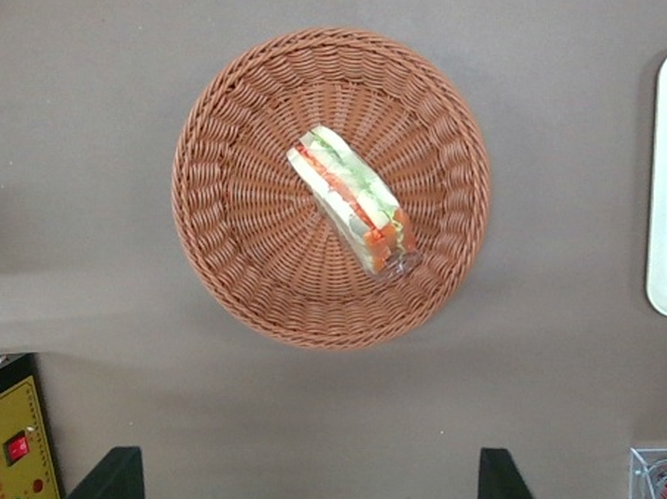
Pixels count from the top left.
Question: Suppose the right side of the image were blacked out. Would the part of the basket located at <229, 251> be hidden?
Answer: no

Question: Held at the same distance in front of a wrist camera, which would block more of the view, the basket located at <229, 251> or the sandwich?
Answer: the basket

Question: If I push the basket located at <229, 251> from its right side, will it move toward the centre or away from the centre of the photo?
Answer: away from the centre

Question: If the sandwich and the basket located at <229, 251> were moved into a crowded drawer, which would need the larger clear patch, the sandwich or the basket located at <229, 251>?
Answer: the basket

